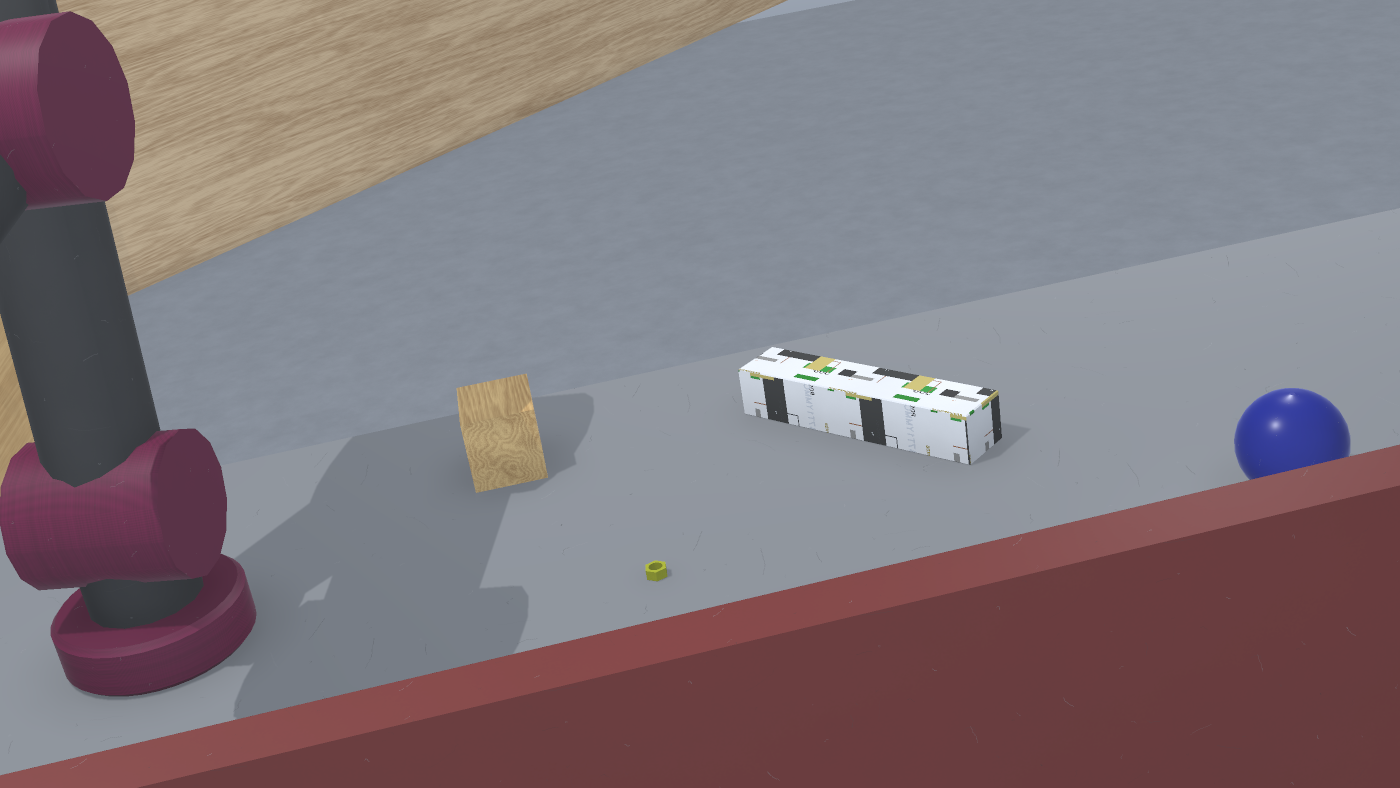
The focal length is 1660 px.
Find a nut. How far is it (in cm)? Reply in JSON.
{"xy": [656, 570], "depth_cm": 103.4}
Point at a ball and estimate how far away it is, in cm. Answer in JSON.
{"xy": [1289, 433], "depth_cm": 97.6}
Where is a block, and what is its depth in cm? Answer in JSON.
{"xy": [501, 433], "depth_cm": 116.4}
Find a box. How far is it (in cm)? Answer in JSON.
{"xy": [872, 404], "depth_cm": 114.2}
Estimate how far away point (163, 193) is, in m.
3.93
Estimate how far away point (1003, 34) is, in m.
4.86
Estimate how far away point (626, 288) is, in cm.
346.8
